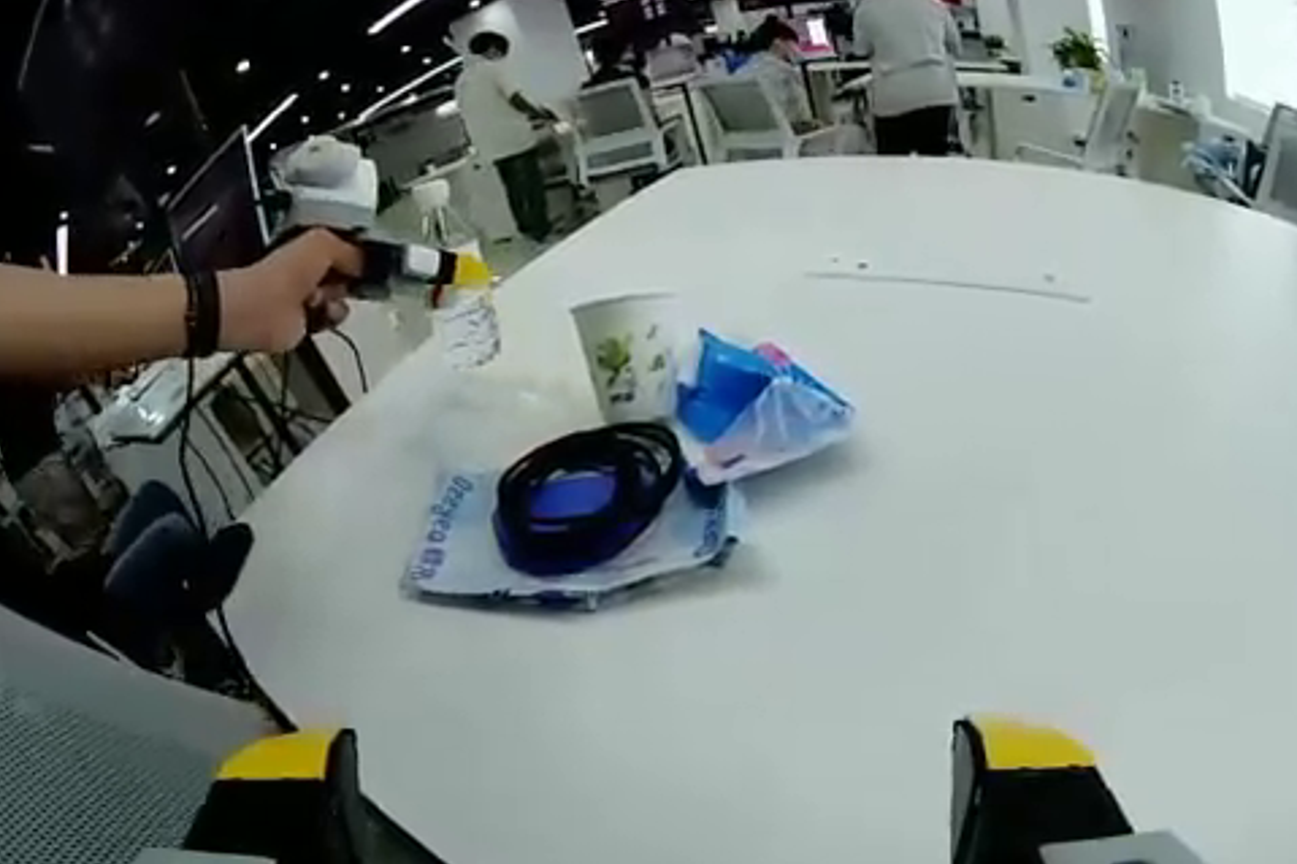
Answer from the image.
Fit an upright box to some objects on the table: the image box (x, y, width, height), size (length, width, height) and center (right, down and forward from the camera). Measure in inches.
1. blue white plastic packet: [401, 471, 344, 138]; [8.1, 3.7, 0.8]; [-2.0, 2.3, 12.7] in

